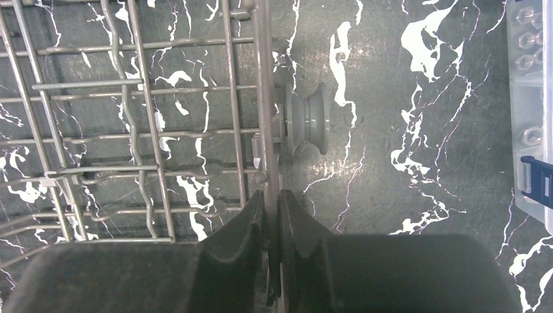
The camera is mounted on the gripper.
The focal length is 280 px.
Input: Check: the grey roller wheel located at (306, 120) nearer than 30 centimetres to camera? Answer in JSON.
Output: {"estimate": true}
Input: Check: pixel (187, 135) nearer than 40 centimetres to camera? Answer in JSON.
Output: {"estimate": true}
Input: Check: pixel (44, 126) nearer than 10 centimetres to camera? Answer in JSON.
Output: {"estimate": false}
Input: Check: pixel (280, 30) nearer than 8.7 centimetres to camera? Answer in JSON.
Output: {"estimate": false}
